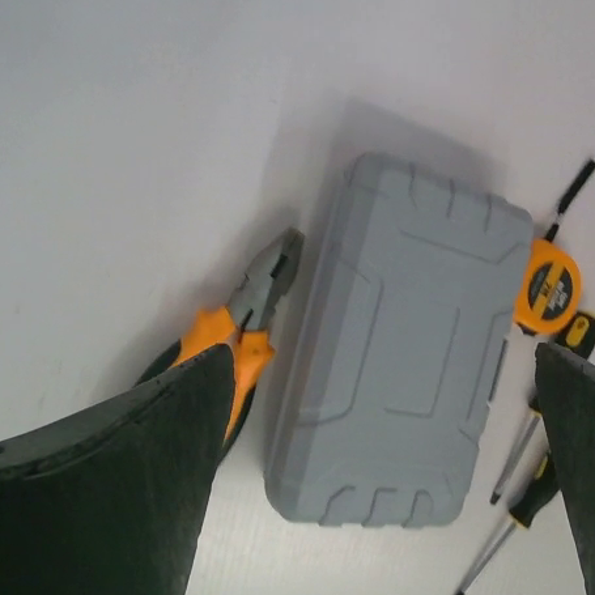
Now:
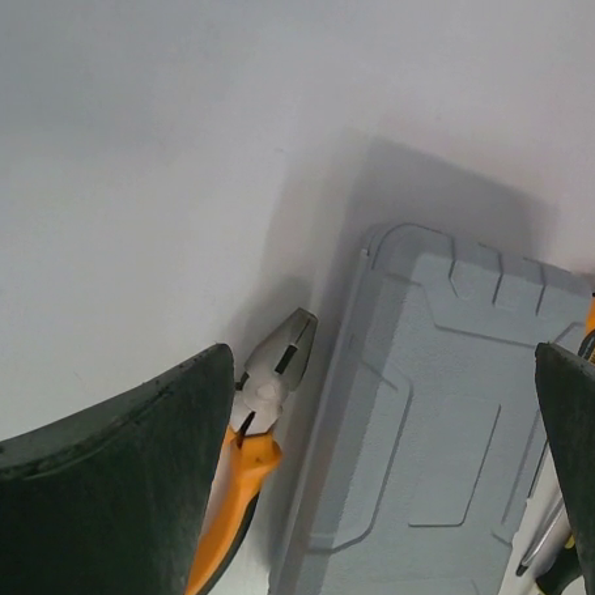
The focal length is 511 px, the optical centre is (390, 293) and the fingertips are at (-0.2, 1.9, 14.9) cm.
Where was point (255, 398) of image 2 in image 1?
[253, 298]
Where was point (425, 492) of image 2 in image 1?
[397, 380]
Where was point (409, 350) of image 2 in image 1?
[378, 249]
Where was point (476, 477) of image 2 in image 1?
[441, 373]
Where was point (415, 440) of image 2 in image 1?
[386, 330]
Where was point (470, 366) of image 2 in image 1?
[431, 270]
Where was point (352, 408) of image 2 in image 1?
[333, 297]
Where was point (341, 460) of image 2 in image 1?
[325, 342]
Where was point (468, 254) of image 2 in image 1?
[425, 173]
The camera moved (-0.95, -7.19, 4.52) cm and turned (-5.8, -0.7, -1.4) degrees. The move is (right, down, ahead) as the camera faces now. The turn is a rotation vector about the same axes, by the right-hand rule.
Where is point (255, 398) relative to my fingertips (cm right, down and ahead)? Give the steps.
Same point in image 1: (253, 298)
Lens distortion: small
With the camera's turn undone = (253, 298) rotated by (5.8, 0.7, 1.4) degrees = (260, 243)
Disparity in y = 243 - 398 = -155 px
Pixels from centre = 243 - 293 = -50 px
Depth = (focal length * move down - pixels from centre * move ahead) / disparity = (511 * (-7.19) - (-50) * 4.52) / (-155) = (-3674.09 - (-226)) / (-155) = -3448.09 / (-155) = 22.2 cm
Right of the camera = (x - centre x) * depth / focal length = (255 - 390) * 22.2 / 511 = -5.9 cm
Down from the camera = (y - centre y) * depth / focal length = (398 - 293) * 22.2 / 511 = 4.6 cm
From the fingertips = (right, down, depth) - fingertips = (-5.9, 4.6, 22.2) - (-0.2, 1.9, 14.9) = (-5.7, 2.7, 7.3) cm
Would closing now pinch that exact spot? no
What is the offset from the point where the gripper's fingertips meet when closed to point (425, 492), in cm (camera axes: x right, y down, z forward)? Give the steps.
Same point in image 1: (397, 380)
Lens distortion: small
With the camera's turn undone = (397, 380) rotated by (5.8, 0.7, 1.4) degrees = (402, 328)
Disparity in y = 328 - 492 = -164 px
Pixels from centre = 328 - 293 = 35 px
Depth = (focal length * move down - pixels from centre * move ahead) / disparity = (511 * (-7.19) - 35 * 4.52) / (-164) = (-3674.09 - 158.2) / (-164) = -3832.29 / (-164) = 23.4 cm
Right of the camera = (x - centre x) * depth / focal length = (425 - 390) * 23.4 / 511 = 1.6 cm
Down from the camera = (y - centre y) * depth / focal length = (492 - 293) * 23.4 / 511 = 9.1 cm
From the fingertips = (right, down, depth) - fingertips = (1.6, 9.1, 23.4) - (-0.2, 1.9, 14.9) = (1.8, 7.2, 8.5) cm
Would closing now pinch that exact spot? no
